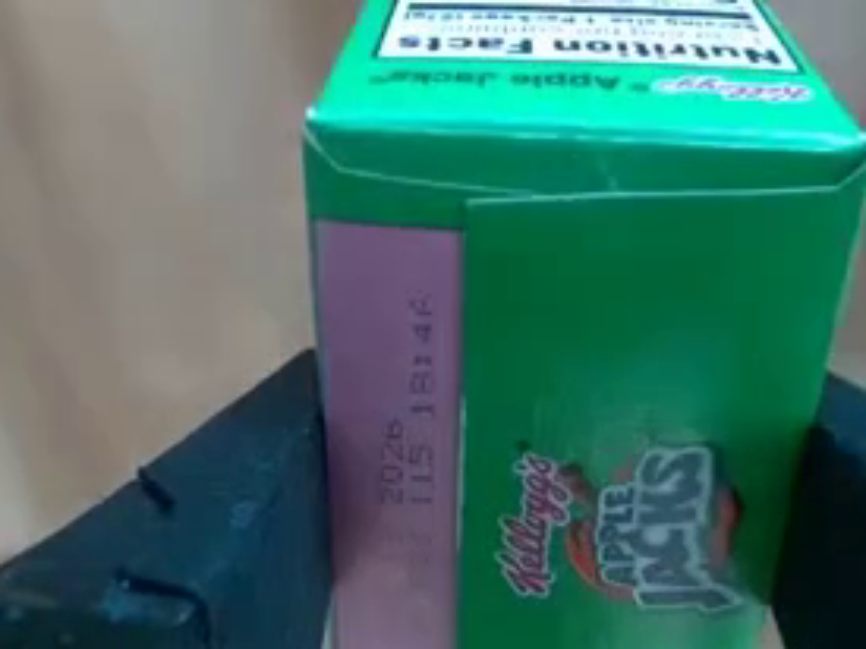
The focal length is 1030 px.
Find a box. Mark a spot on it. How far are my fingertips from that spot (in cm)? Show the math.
Where the fingertips would meet: pixel (550, 391), depth ~ 10.9 cm
Box: pixel (590, 152), depth ~ 7.2 cm
Ahead = object depth - fingertip depth = 7.2 - 10.9 = -3.7 cm
Right of the fingertips ~ -0.1 cm
Down from the fingertips ~ -2.3 cm
Straight-line distance = sqrt(ahead**2 + right**2 + down**2) = sqrt((-3.7)**2 + (-0.1)**2 + (-2.3)**2) = 4.4 cm
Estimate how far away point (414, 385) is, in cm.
8.2
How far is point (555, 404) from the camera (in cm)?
8.1
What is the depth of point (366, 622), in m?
0.094
